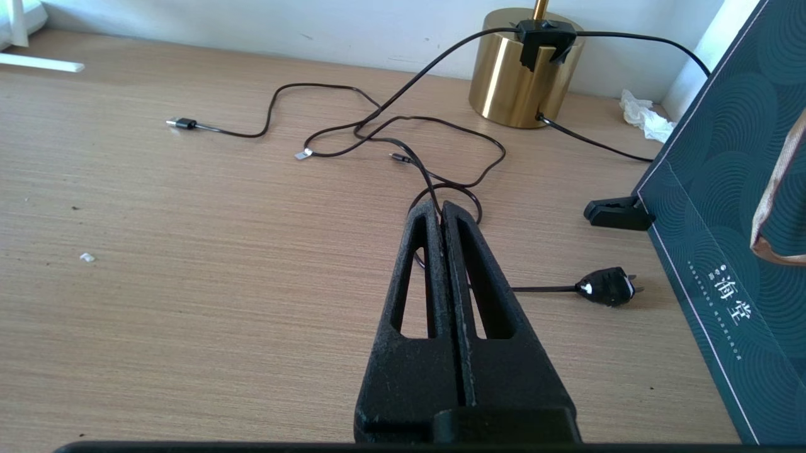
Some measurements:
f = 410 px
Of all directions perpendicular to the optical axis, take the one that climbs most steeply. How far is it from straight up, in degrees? 47
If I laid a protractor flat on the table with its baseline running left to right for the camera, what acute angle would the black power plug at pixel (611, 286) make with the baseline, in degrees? 9
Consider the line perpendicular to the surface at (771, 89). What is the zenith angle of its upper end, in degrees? 87
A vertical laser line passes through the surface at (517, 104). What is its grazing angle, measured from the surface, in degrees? 0
